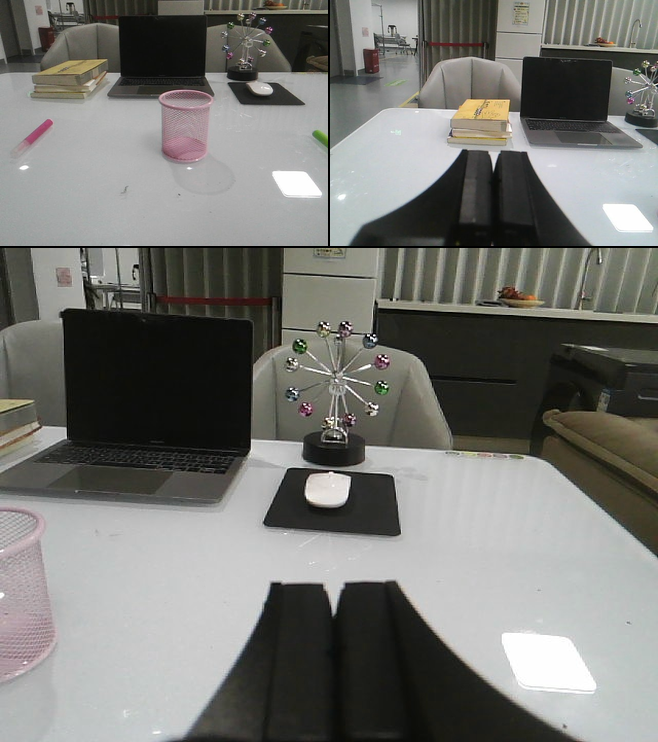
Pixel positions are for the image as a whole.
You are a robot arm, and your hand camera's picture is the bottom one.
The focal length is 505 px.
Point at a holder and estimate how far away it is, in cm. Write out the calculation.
Position in the image: (21, 593)
Edge pixels: (27, 510), (27, 671)
Size in the image = 671 - 510 = 161 px
Physical size ≈ 11.6 cm
Depth = focal length * physical size / size in the image = 505 * 11.6 / 161 = 36.4 cm
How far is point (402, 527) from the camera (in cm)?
61.6
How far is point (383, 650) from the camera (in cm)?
9.4
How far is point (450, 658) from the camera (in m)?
0.088
